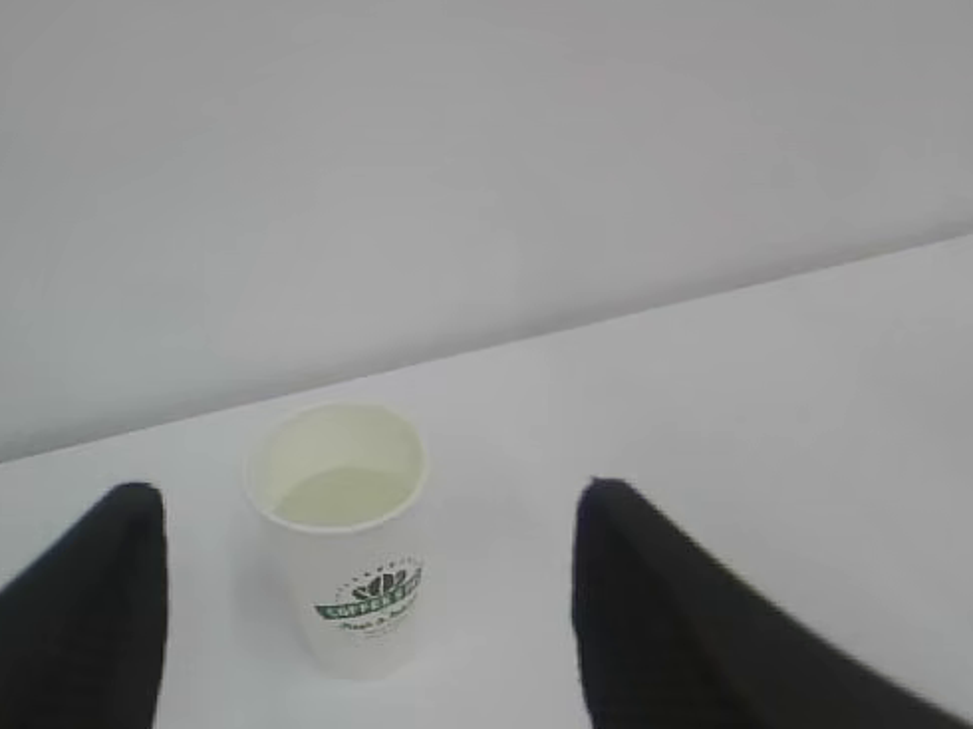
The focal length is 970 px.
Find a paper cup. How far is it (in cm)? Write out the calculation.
Pixel: (336, 479)
Edge pixels: (332, 671), (338, 405)
Apparent size = sqrt((338 - 332)^2 + (671 - 405)^2) = 266 px
True size: about 12.7 cm
Distance = focal length * true size / apparent size = 970 * 12.7 / 266 = 46.3 cm
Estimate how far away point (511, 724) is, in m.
0.439
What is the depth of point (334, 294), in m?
0.648
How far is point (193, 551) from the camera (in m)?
0.552
